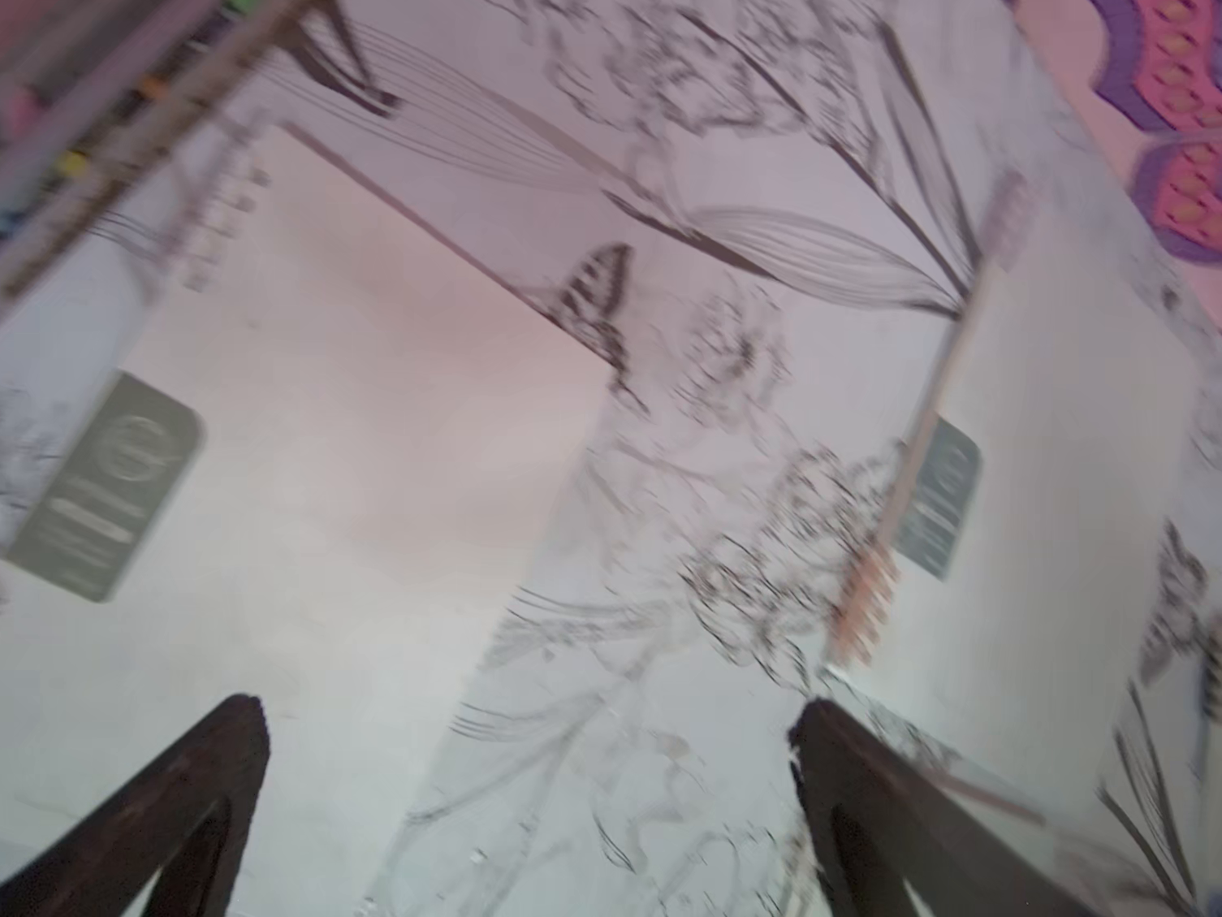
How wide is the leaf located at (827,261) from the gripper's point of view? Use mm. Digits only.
34
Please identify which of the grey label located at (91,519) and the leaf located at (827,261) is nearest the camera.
grey label
